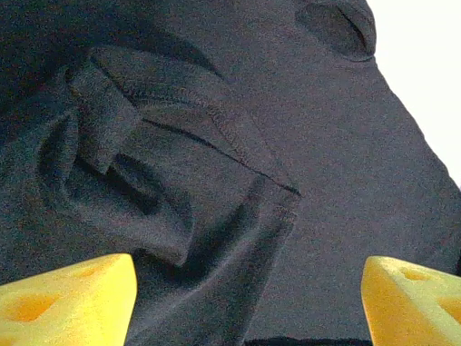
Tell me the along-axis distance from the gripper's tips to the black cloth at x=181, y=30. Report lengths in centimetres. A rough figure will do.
approx. 14 cm
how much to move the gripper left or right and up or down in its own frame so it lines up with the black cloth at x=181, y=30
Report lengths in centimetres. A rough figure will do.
left 4 cm and up 4 cm
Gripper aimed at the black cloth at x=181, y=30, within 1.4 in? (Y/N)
N
